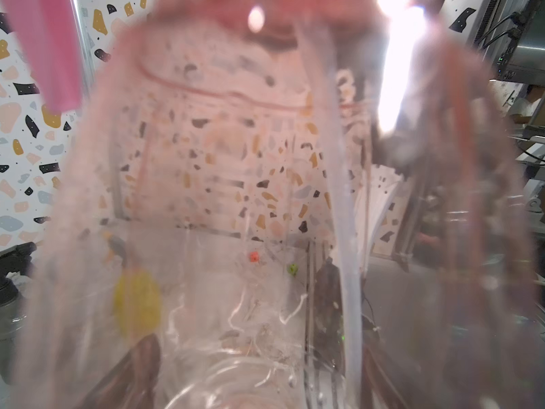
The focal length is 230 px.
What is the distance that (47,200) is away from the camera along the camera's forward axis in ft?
1.938

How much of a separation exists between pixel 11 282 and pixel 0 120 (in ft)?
1.287

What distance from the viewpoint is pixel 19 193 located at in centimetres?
52.4

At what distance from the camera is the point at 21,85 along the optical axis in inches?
20.06

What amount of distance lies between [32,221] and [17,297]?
361mm

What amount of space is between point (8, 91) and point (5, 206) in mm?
247

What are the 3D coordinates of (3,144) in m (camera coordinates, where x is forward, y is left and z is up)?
(0.487, 0.618, 0.132)

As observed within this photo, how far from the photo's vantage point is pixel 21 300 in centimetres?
31.4

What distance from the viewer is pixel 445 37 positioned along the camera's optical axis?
1.712ft

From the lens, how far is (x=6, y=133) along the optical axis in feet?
1.605

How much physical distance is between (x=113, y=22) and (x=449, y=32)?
83.5 cm

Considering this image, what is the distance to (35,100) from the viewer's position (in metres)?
0.543

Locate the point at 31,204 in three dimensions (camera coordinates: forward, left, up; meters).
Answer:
(0.552, 0.628, 0.001)

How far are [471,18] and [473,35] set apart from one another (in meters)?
0.035

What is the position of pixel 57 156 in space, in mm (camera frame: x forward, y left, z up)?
(606, 607, 126)

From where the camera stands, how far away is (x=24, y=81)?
1.688 ft

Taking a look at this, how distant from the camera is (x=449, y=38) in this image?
54.8cm

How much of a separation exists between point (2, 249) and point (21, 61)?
0.415 metres
